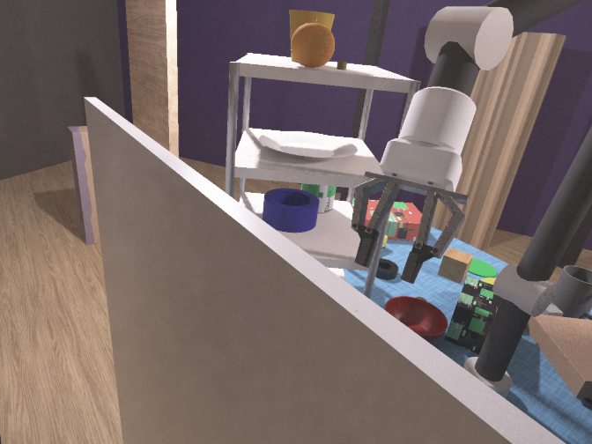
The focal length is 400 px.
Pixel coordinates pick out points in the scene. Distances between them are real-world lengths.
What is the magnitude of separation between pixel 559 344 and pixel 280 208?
0.57 metres

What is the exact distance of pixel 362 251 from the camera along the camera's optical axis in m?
0.39

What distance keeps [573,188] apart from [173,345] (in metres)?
0.56

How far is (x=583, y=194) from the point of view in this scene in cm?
52.6

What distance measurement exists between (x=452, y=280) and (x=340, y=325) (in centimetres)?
82.6

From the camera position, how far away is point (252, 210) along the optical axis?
817 mm

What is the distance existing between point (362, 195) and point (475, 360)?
450 mm

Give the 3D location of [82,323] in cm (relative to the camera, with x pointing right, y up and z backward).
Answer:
(-99.3, -47.3, -180.9)

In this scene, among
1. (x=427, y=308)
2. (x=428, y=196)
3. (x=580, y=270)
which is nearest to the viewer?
(x=428, y=196)

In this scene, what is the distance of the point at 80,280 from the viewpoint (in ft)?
6.88

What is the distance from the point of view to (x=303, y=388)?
11.06 inches

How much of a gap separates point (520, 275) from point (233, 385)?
43.6 cm

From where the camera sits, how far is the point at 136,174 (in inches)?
20.52

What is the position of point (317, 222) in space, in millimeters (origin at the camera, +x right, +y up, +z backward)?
(43, -1, -802)

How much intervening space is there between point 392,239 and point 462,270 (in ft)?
0.76

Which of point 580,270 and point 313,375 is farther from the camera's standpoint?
point 580,270

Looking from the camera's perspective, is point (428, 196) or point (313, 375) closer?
point (313, 375)

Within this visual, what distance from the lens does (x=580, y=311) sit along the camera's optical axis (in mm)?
867

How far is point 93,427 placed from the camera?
1362 mm

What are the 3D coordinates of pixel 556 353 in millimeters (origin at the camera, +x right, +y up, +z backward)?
(471, -239, -736)

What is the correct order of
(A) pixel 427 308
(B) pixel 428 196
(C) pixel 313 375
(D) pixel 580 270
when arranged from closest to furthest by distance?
(C) pixel 313 375 → (B) pixel 428 196 → (A) pixel 427 308 → (D) pixel 580 270

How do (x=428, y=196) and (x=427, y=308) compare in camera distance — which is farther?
(x=427, y=308)

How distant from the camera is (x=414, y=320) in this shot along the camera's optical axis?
80.5 cm
